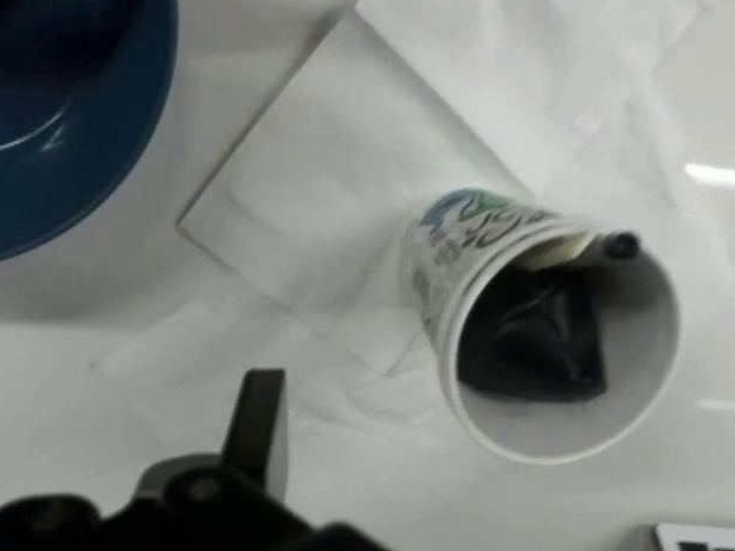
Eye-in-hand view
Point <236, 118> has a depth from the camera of 14.7 inches.
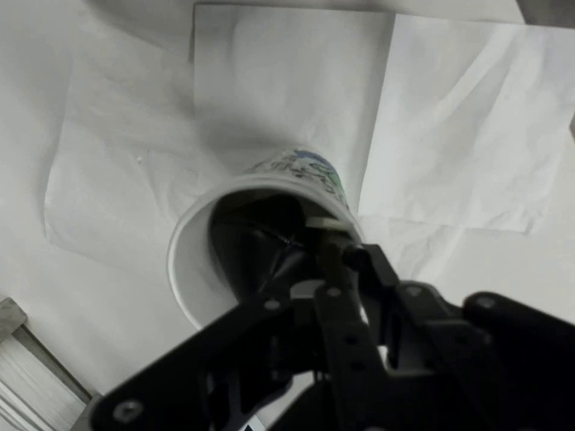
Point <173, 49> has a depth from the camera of 10.9 inches.
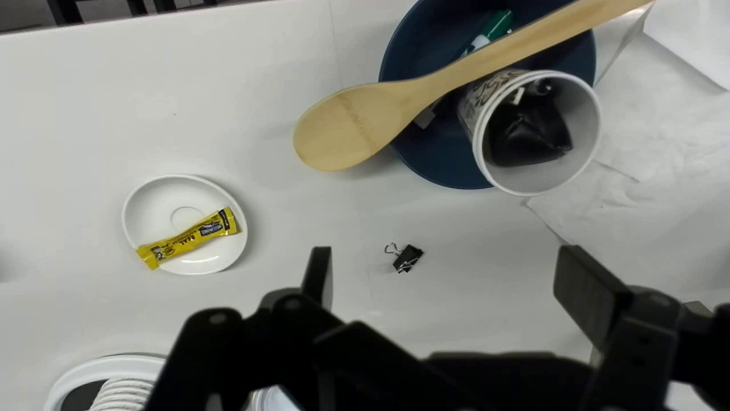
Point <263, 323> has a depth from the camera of 4.5 inches.
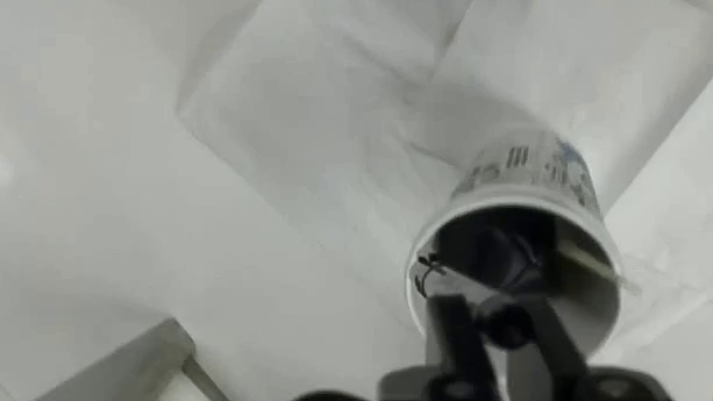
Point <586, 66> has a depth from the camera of 16.9 inches.
